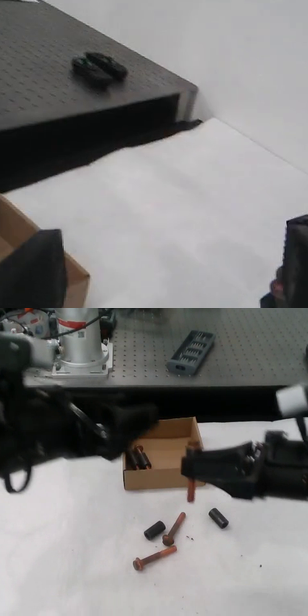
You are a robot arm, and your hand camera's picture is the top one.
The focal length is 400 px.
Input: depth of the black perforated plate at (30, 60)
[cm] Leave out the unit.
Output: 76.2
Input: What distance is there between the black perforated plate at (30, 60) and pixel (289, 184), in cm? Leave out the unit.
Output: 53.6
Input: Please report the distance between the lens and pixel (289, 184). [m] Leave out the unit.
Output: 0.728
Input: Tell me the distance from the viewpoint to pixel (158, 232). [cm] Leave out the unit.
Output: 53.0
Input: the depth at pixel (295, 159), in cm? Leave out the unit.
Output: 78.6
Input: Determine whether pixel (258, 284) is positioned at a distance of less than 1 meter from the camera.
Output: yes
